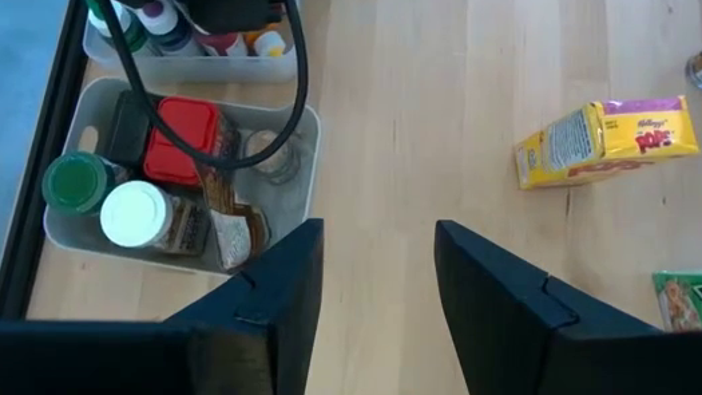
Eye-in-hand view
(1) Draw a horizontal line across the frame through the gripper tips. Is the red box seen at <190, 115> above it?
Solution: yes
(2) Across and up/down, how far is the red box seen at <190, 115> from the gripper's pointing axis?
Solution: left: 0.124 meters, down: 0.024 meters
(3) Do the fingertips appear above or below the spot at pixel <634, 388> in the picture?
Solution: above
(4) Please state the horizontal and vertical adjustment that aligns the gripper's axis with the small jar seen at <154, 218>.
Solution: left: 0.133 meters, down: 0.078 meters
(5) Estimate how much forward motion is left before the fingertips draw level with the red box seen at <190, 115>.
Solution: 0.228 meters
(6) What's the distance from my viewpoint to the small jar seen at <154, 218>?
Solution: 0.288 meters
